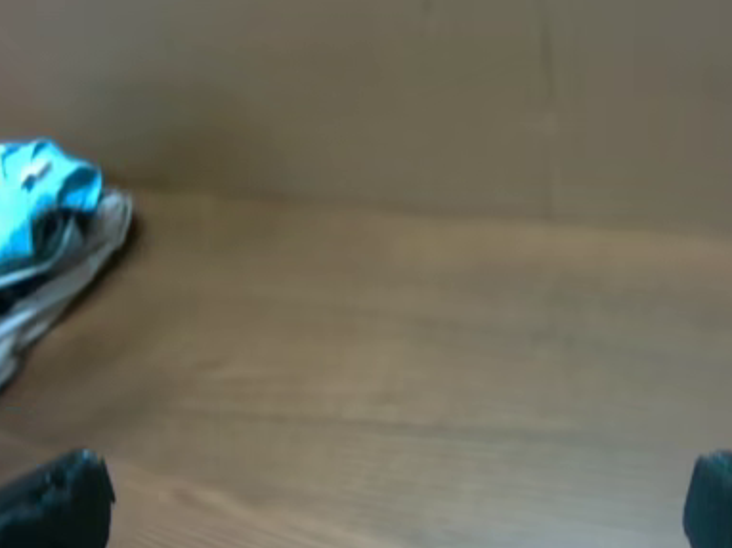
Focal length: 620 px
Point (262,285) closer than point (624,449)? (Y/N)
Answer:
N
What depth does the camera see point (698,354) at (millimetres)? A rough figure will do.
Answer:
510 mm
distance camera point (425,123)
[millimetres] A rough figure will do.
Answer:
633 mm
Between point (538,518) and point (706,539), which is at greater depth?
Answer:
point (538,518)
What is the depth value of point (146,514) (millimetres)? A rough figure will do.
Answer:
514 mm
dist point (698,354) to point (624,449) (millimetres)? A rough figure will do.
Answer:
116 mm
